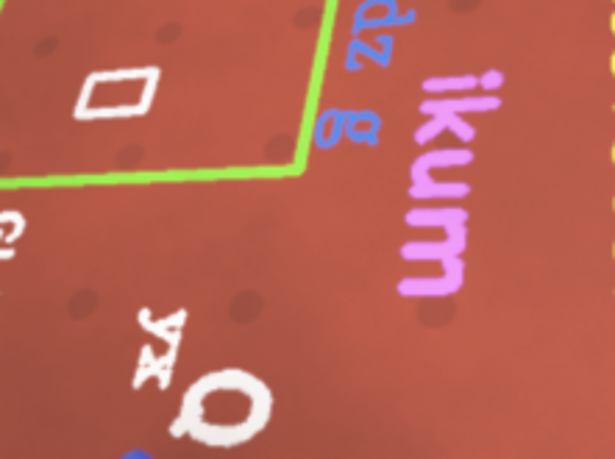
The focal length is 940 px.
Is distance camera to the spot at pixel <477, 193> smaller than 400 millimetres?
yep
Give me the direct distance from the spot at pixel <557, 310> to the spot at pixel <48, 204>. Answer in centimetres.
~15.0 centimetres
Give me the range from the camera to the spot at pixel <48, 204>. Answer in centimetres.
~27.8 centimetres
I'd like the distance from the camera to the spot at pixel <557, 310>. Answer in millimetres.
~211 millimetres
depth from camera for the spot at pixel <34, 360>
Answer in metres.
~0.250 metres
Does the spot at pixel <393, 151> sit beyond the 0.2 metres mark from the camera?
yep
